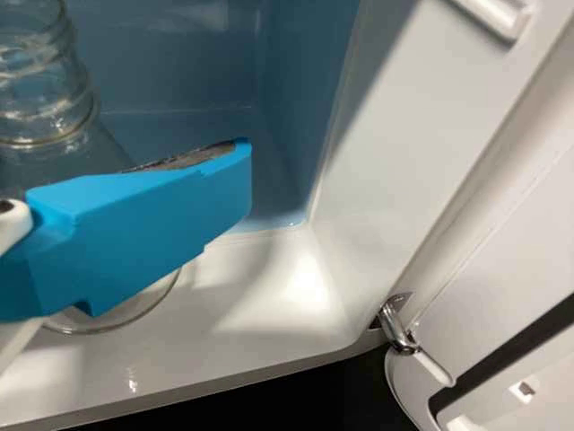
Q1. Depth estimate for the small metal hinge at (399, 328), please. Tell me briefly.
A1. Estimated at 0.185 metres.

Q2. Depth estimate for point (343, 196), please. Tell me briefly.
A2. Estimated at 0.204 metres.

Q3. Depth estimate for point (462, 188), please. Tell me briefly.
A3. Estimated at 0.123 metres.

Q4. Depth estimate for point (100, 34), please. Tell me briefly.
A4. Estimated at 0.276 metres.

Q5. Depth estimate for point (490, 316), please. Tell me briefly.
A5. Estimated at 0.141 metres.

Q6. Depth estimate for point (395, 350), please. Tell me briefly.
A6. Estimated at 0.195 metres.

